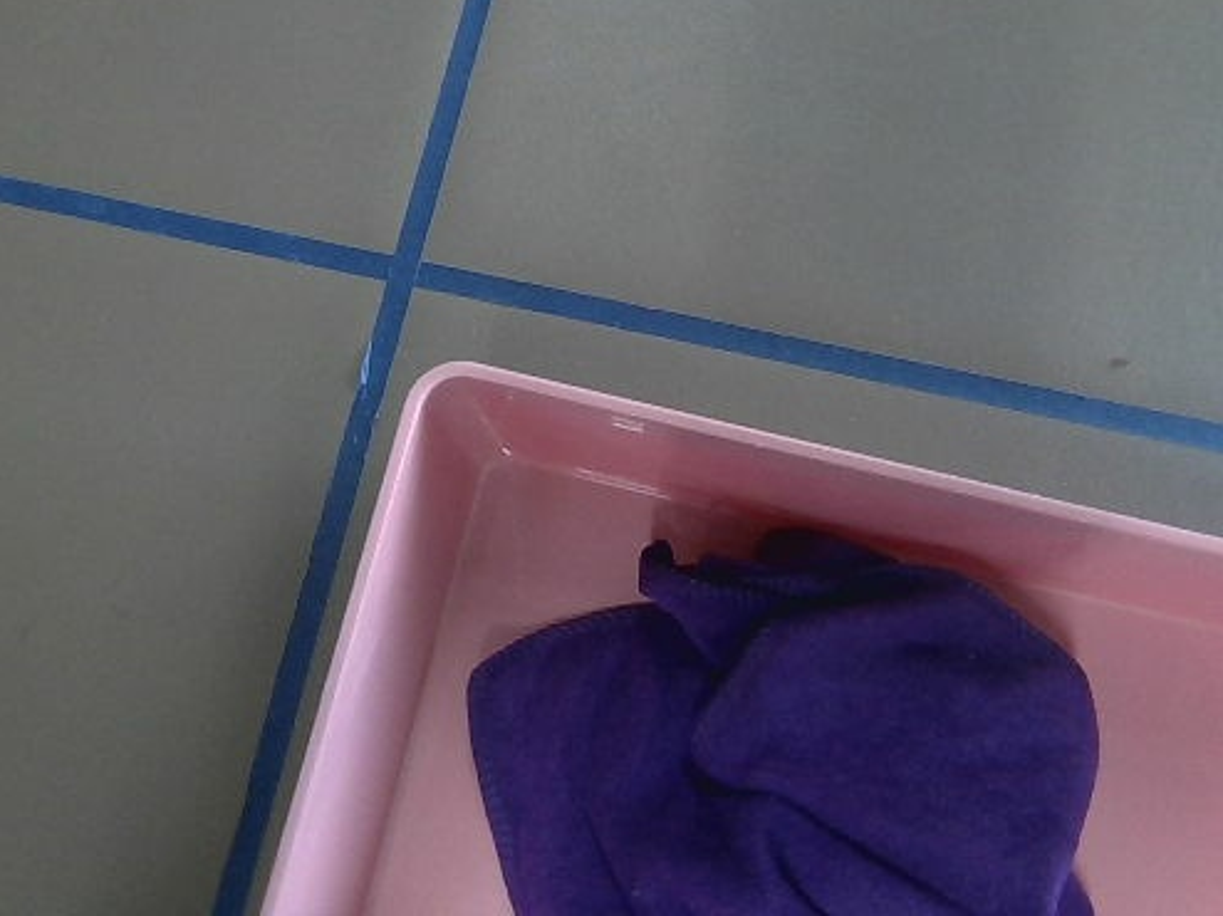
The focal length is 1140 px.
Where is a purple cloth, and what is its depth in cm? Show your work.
Position in the image: (825, 729)
Edges: (471, 722), (1095, 722)
Size in pixels = 1095 - 471 = 624 px
Real size ~ 19.2 cm
Distance from the camera = focal length * real size / size in pixels = 1140 * 19.2 / 624 = 35.1 cm
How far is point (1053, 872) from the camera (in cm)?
30.5
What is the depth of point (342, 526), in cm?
40.0
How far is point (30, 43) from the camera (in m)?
0.449
